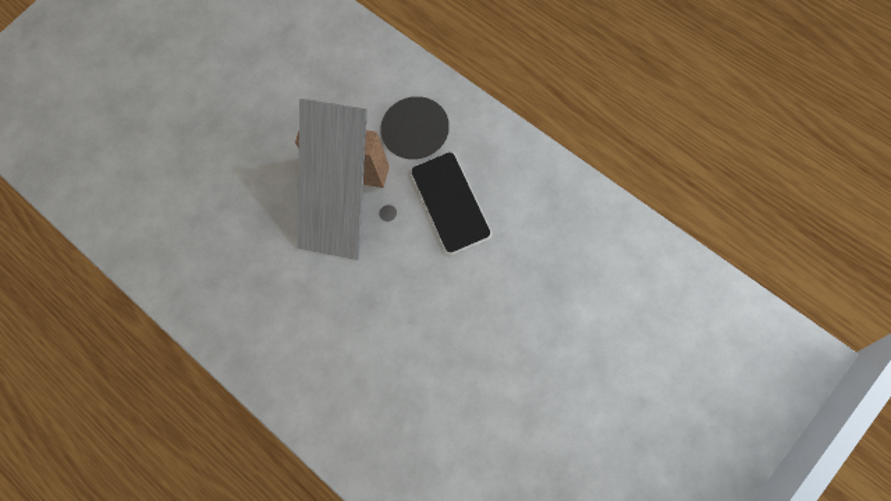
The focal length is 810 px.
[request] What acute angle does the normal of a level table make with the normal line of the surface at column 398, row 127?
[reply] approximately 0 degrees
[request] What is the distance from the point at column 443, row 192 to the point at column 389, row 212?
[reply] approximately 81 mm
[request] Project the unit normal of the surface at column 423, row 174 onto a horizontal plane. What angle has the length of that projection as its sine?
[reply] approximately 0 degrees
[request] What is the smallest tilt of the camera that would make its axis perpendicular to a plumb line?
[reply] approximately 70 degrees
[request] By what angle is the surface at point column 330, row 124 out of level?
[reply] approximately 44 degrees
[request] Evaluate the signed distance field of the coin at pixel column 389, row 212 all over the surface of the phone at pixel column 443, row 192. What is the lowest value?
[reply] approximately 38 mm
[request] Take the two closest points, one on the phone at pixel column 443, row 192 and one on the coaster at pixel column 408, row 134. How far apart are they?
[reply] approximately 9 mm
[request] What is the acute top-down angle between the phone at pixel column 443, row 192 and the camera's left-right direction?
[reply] approximately 67 degrees
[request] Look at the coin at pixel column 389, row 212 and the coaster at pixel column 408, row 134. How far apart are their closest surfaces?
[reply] approximately 75 mm
